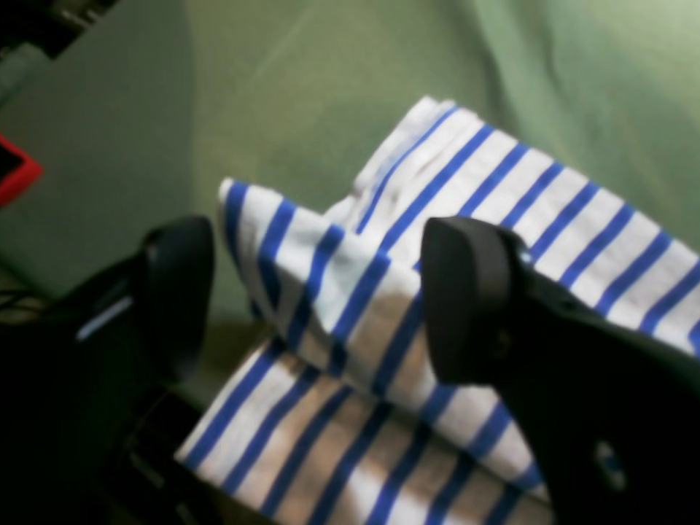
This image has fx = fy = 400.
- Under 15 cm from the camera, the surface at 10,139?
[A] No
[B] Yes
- [A] No
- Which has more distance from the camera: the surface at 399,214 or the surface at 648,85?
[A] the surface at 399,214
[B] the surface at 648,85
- [B] the surface at 648,85
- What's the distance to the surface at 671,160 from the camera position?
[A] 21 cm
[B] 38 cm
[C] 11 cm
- [A] 21 cm
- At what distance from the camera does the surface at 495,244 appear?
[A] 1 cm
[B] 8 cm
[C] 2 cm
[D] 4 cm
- [B] 8 cm
